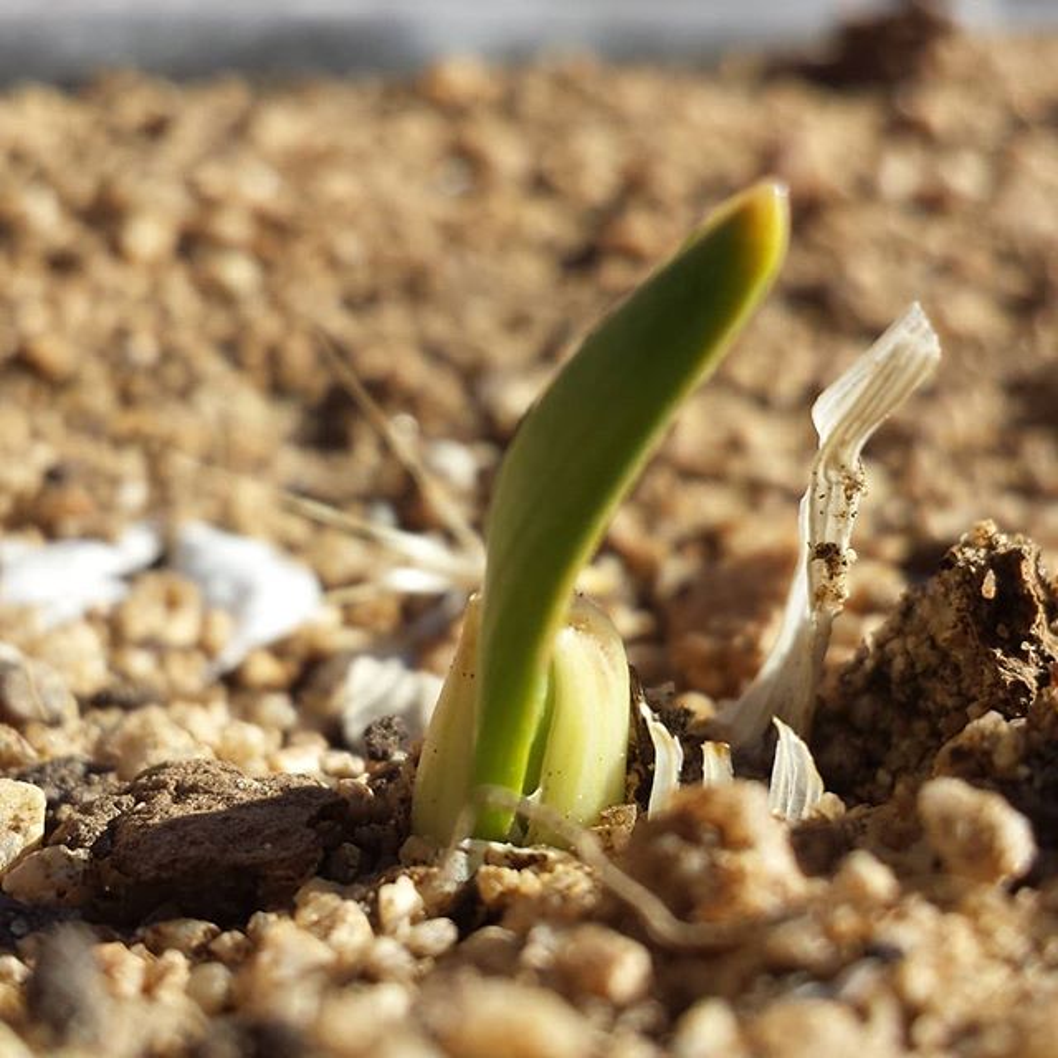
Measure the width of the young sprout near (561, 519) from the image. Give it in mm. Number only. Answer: 6
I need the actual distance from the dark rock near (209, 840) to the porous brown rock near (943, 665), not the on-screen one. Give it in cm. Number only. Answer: 4.5
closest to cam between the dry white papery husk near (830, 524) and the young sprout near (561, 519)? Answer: young sprout
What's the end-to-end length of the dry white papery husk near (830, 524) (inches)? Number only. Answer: 1.1
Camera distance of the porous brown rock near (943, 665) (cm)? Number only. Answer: 15.5
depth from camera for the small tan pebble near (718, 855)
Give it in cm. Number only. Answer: 13.1
